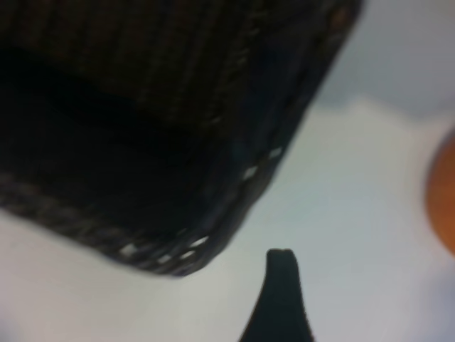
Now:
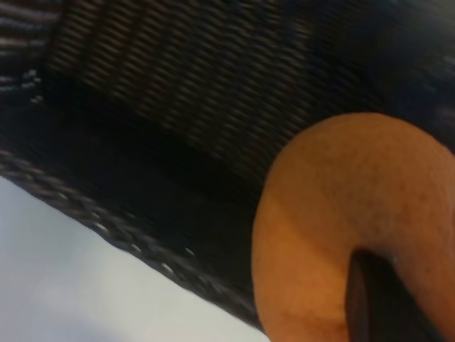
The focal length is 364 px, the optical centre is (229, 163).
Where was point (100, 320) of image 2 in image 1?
out of view
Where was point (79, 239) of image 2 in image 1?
out of view
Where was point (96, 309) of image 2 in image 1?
out of view
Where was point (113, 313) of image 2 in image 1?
out of view
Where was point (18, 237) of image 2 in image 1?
out of view
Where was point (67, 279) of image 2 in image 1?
out of view
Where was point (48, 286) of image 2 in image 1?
out of view
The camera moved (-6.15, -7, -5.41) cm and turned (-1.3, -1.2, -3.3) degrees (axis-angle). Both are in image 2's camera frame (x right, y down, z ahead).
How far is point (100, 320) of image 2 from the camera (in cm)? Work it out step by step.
In image 1: out of view, so can't triangulate
Estimated depth ≈ 34.7 cm
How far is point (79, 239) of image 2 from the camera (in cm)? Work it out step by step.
In image 1: out of view, so can't triangulate
Estimated depth ≈ 33.7 cm
